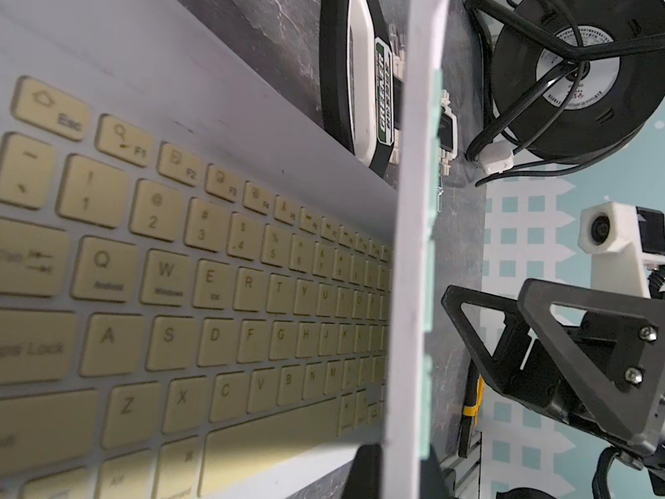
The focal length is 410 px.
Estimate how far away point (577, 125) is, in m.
0.563
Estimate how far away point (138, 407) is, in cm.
10.9
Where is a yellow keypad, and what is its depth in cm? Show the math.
Pixel: (23, 173)
Edge pixels: (16, 204), (33, 139)
Apparent span = √((33 - 16)² + (204 - 139)²) = 67 px
Real span ≈ 1.3 cm
Distance = focal length · real span / apparent span = 410 · 1.3 / 67 = 8.0 cm
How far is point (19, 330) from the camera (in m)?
0.086
